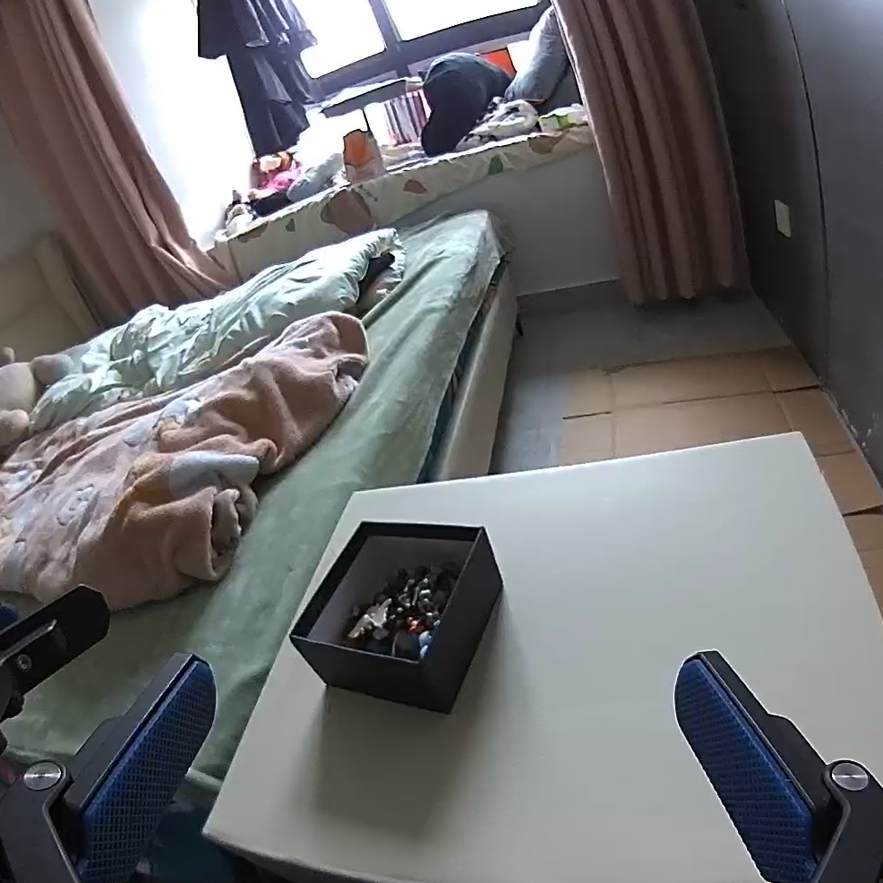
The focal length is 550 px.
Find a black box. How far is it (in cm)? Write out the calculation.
Position in the image: (377, 549)
Edges: (363, 692), (432, 524)
Span in pixels = sqrt((432 - 363)**2 + (692 - 524)**2) = 182 px
Real span ~ 12.9 cm
Distance from the camera = focal length * real span / span in pixels = 550 * 12.9 / 182 = 39.0 cm
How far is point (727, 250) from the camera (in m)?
1.459
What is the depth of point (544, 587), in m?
0.392
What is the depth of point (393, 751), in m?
0.324
